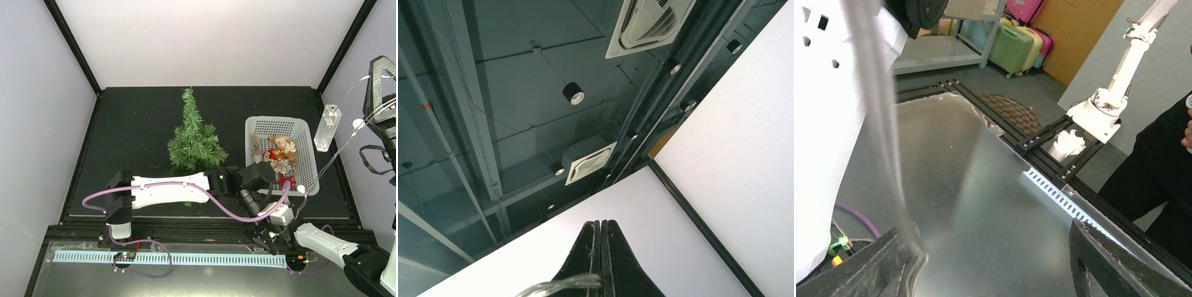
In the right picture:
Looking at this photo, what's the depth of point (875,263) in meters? 0.062
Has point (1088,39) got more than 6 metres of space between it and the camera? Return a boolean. false
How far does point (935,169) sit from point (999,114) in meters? 0.289
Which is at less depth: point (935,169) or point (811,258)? point (811,258)
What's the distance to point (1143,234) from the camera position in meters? 0.535
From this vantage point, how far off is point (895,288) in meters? 0.079
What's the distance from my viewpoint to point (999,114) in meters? 0.692
